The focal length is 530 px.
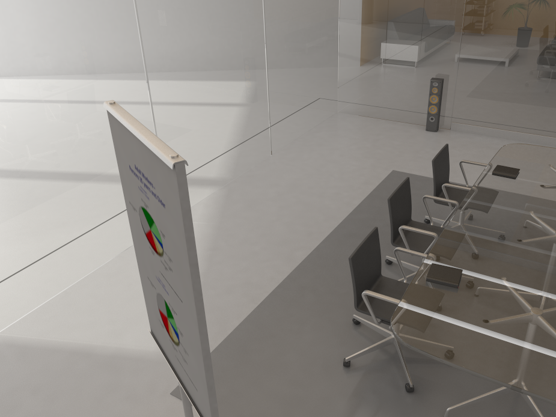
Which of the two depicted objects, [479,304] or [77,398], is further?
[77,398]

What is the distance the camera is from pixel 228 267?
4601 mm

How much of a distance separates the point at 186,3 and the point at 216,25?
1.54 feet

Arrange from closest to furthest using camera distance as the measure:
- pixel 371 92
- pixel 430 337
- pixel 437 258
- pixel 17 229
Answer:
pixel 430 337 → pixel 437 258 → pixel 17 229 → pixel 371 92

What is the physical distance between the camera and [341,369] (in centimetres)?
351

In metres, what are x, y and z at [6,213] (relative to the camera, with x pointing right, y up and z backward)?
(-1.93, -0.03, -3.82)

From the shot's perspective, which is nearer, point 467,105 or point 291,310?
point 291,310

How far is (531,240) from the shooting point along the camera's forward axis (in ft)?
11.4

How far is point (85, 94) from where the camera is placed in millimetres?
4150

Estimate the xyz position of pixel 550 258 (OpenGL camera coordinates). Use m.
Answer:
(1.68, -0.31, -3.28)

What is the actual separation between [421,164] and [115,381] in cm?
424

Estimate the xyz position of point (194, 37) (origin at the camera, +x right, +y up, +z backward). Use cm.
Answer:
(-79, 162, -504)

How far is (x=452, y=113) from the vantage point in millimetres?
7117

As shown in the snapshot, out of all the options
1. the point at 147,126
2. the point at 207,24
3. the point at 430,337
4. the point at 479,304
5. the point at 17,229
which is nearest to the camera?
the point at 430,337

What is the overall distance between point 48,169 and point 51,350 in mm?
1327

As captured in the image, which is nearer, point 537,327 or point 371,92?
point 537,327

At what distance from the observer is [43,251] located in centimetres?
416

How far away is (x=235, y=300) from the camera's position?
4.21m

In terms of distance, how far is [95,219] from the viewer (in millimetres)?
4529

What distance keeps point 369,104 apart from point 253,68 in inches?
93.8

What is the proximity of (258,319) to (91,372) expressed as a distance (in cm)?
120

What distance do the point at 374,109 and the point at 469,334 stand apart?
17.8 feet

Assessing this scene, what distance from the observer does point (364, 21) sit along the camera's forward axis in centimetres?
723
